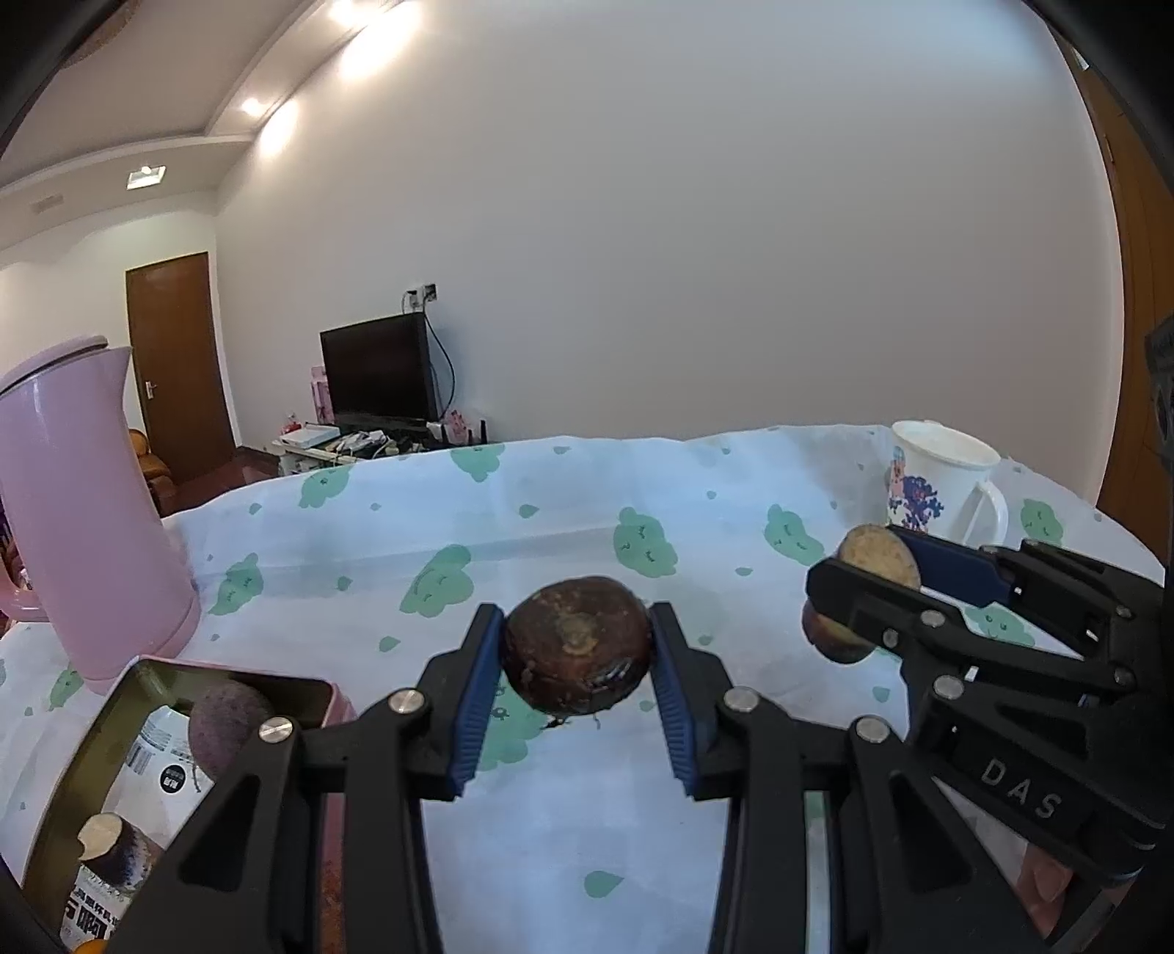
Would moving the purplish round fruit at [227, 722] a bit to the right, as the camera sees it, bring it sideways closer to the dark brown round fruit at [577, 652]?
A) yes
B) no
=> A) yes
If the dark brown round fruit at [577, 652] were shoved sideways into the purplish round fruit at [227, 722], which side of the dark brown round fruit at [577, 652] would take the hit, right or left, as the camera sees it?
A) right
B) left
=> B) left
